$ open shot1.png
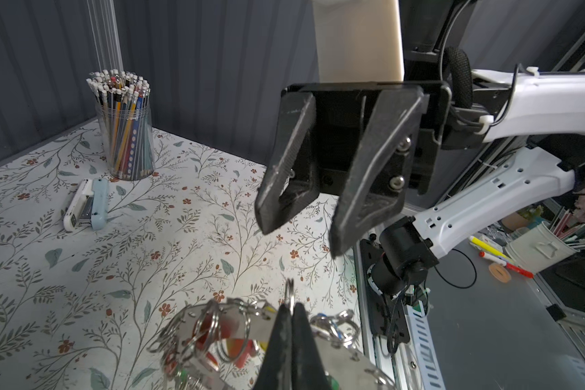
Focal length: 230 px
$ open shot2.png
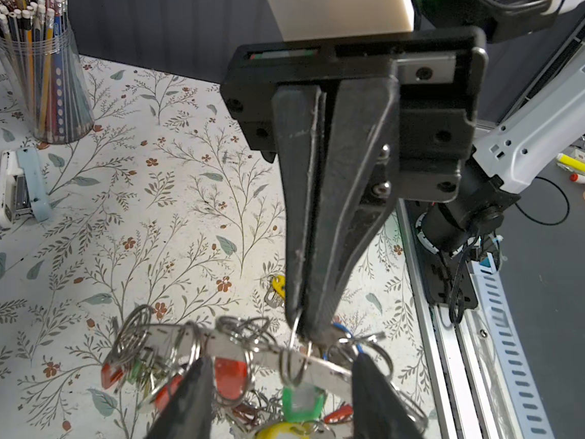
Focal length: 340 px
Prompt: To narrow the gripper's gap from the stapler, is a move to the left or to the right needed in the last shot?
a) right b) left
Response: b) left

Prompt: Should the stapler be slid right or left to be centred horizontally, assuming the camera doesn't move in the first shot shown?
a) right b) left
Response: a) right

